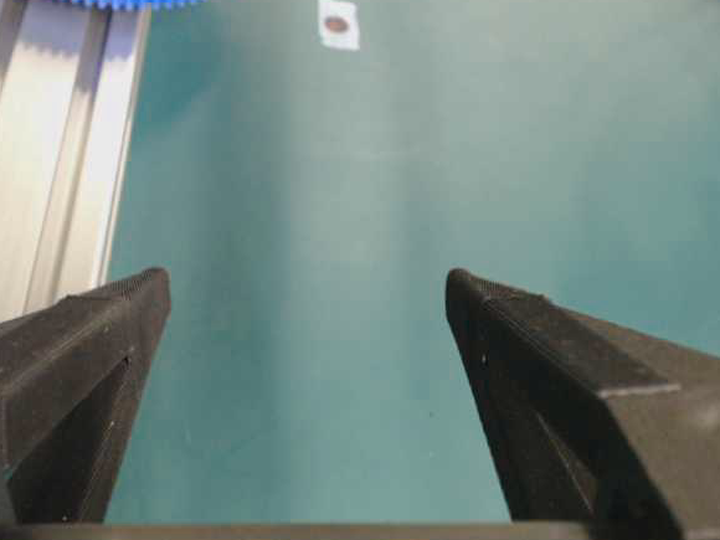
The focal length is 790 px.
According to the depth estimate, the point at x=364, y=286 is 25.2 cm from the camera.
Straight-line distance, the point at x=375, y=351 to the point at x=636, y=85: 20.1 cm.
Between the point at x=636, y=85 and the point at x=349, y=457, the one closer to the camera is the point at x=349, y=457.
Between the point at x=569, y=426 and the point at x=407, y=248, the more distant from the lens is the point at x=407, y=248.
